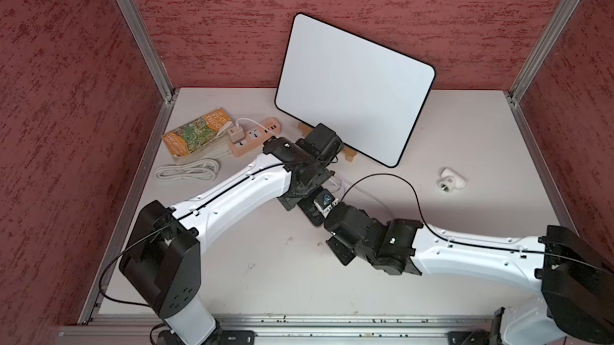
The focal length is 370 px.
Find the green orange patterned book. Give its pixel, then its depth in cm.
(207, 136), 107.6 cm
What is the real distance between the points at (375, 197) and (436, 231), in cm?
43.1
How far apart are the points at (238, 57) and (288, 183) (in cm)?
69.9
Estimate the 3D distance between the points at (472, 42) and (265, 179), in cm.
85.4
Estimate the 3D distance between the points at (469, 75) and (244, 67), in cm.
74.5
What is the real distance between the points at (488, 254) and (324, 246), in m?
0.478
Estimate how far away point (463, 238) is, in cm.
52.9
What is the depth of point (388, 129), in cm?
92.4
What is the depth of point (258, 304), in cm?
81.5
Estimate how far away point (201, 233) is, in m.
0.454
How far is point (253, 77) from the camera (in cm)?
122.7
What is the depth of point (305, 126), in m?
1.069
